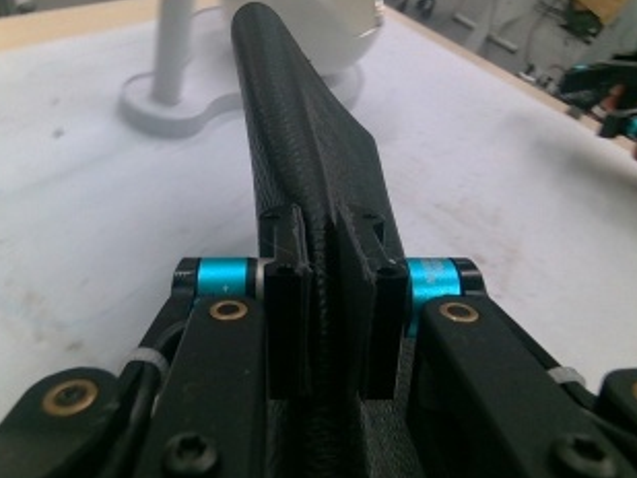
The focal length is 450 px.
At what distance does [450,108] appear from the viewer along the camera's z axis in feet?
1.580

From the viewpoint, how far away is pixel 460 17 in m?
3.138

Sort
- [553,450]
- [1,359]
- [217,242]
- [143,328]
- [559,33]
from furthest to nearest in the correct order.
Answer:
[559,33] → [217,242] → [143,328] → [1,359] → [553,450]

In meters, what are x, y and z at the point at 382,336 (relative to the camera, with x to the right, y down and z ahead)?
(0.012, 0.019, 0.086)

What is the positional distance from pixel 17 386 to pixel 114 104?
20.1cm

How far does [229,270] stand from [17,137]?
228mm

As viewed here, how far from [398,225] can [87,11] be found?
0.351m

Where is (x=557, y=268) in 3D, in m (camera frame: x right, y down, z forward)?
(0.175, 0.022, 0.345)

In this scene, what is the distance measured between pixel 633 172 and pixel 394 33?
1.068 feet

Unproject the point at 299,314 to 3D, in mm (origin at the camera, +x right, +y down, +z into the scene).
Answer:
(-4, 14, 86)

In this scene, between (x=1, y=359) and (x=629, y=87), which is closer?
(x=1, y=359)

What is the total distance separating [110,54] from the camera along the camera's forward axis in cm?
33.3

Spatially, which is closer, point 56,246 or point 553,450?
point 553,450

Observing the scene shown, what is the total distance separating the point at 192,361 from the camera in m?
0.062

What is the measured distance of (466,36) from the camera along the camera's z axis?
2927 mm

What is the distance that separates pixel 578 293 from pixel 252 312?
1.061 ft

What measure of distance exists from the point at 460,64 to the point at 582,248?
31.5 cm

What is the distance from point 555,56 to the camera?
3.138 meters

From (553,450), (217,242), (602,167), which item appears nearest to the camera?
(553,450)

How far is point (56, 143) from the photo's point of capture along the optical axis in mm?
249

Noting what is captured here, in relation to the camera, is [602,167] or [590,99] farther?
[602,167]

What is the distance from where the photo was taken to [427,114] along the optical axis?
45.2cm

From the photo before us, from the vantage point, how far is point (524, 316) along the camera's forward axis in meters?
0.294
